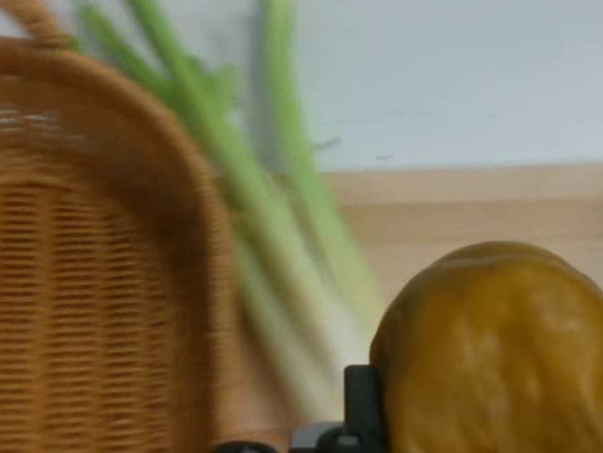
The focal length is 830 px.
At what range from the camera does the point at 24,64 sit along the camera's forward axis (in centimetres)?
42.5

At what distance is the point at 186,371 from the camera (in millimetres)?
416

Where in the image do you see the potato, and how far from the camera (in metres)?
(501, 390), 0.146 metres

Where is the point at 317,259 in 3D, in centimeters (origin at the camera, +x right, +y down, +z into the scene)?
(0.8, 1.6, 40.8)

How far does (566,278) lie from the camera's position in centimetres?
15.6

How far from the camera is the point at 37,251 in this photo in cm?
45.4

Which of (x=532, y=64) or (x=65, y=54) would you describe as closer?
(x=65, y=54)

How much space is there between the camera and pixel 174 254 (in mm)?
439

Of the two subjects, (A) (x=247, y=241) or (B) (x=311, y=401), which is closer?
(B) (x=311, y=401)

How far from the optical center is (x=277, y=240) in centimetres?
40.5

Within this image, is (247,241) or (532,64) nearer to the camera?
(247,241)

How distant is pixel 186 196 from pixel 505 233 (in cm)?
16.5

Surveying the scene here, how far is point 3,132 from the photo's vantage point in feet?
1.513

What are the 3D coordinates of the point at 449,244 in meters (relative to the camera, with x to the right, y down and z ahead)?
(0.078, 0.009, 0.433)

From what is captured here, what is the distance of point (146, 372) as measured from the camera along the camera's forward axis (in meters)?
0.422

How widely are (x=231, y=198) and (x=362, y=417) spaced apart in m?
0.282

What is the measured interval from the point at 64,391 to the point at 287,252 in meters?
0.134

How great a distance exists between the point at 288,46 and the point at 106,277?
0.541ft
